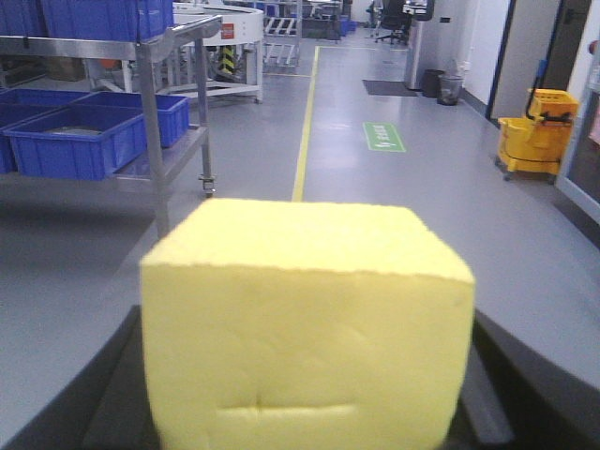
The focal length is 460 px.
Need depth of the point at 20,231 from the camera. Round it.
7 ft.

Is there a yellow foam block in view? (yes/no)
Yes.

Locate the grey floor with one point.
412,178

